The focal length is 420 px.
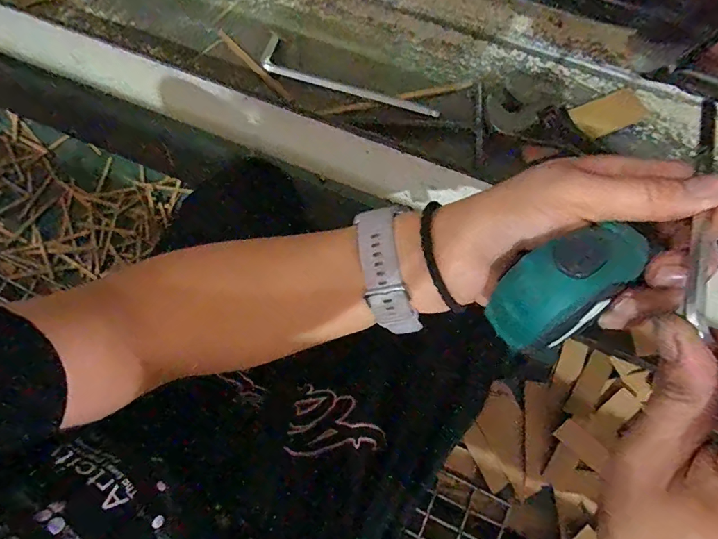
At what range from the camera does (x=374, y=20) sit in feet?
1.59

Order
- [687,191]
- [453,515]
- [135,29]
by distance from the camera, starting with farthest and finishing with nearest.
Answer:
[453,515]
[135,29]
[687,191]

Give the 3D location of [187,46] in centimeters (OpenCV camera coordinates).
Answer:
(-19.2, -24.9, 47.1)

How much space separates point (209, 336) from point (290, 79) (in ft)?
1.07

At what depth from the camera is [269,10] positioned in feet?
1.63

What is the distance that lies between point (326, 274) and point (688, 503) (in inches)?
7.09

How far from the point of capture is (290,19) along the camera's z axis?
0.49 metres

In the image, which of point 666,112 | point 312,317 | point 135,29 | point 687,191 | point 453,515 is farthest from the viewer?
point 453,515

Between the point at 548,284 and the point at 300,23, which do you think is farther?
the point at 300,23

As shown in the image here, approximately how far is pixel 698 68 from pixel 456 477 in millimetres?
689

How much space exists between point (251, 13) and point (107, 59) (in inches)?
6.72

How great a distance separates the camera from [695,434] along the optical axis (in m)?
0.15

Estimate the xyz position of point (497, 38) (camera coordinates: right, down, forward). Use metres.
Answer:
(0.155, -0.258, 0.471)

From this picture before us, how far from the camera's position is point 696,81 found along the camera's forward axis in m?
0.20

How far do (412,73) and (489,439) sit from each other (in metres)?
0.59

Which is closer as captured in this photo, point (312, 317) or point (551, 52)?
point (312, 317)

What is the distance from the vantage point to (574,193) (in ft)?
0.59

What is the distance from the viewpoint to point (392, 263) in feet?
0.73

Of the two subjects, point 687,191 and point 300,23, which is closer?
point 687,191

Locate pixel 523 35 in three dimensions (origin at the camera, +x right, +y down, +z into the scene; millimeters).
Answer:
(180, -255, 459)

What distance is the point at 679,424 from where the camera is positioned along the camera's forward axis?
0.493 feet

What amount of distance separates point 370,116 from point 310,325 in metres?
0.29

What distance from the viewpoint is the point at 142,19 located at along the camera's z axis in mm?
490
